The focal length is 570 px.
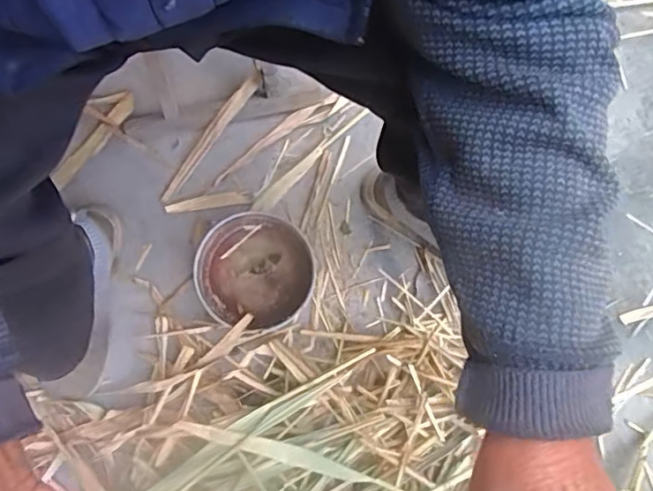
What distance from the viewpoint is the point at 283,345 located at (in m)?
0.784

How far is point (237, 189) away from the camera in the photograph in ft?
2.776

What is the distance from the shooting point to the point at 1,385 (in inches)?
12.21

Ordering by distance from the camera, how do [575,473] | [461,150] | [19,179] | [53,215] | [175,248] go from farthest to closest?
1. [175,248]
2. [53,215]
3. [19,179]
4. [461,150]
5. [575,473]

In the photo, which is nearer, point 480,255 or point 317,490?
point 480,255

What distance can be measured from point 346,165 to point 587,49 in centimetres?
59.1

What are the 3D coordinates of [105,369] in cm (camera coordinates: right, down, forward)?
(-31.0, 17.4, 79.4)

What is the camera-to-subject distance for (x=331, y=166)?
0.867 meters

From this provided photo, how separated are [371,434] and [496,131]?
54.9cm

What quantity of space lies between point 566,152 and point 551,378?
0.113 meters

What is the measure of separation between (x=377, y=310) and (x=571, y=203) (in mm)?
558

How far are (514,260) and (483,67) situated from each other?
10.1cm

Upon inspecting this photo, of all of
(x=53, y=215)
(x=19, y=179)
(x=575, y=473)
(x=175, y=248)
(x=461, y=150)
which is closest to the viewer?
(x=575, y=473)

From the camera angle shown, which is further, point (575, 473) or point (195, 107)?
point (195, 107)

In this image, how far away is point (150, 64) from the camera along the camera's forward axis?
0.807 metres

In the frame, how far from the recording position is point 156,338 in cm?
80.9

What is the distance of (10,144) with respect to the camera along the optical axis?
1.407 feet

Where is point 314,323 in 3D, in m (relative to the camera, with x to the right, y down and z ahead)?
(-0.017, 0.114, 0.824)

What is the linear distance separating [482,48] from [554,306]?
0.443 feet

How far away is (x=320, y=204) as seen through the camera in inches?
33.81

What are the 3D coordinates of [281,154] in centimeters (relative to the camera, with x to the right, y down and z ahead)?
(-7.0, -13.9, 87.3)

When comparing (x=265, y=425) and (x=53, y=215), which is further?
(x=265, y=425)

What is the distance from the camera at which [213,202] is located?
83.6 centimetres
